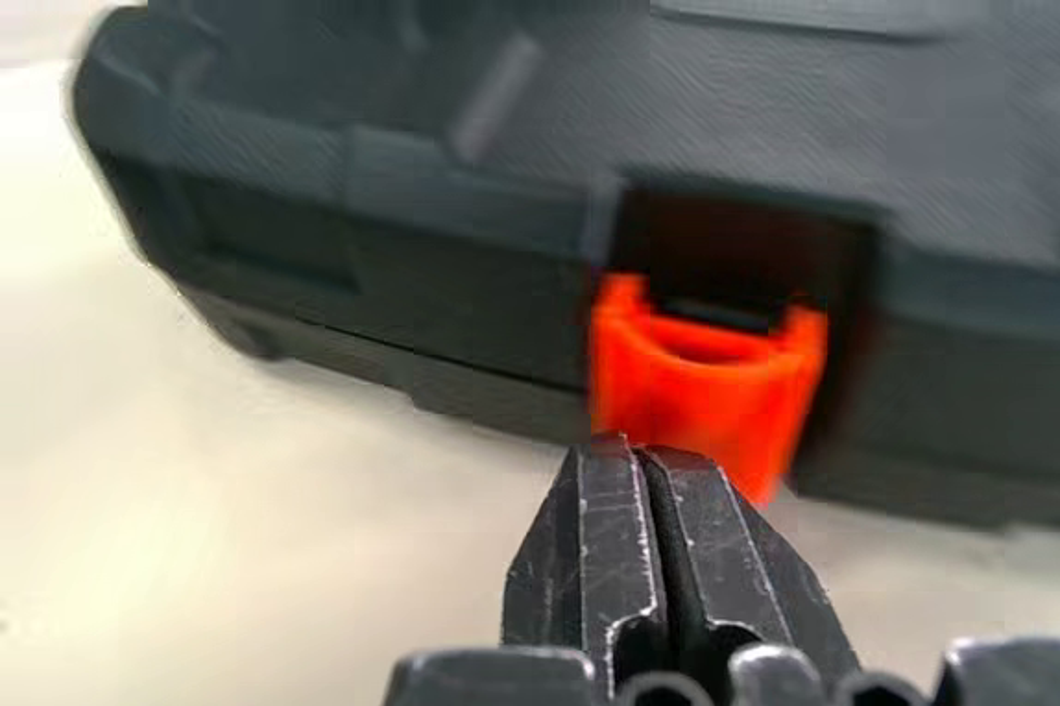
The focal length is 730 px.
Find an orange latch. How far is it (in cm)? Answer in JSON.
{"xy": [715, 392], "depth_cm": 9.1}
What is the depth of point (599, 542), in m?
0.068
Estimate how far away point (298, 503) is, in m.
0.142
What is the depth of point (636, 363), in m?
0.093
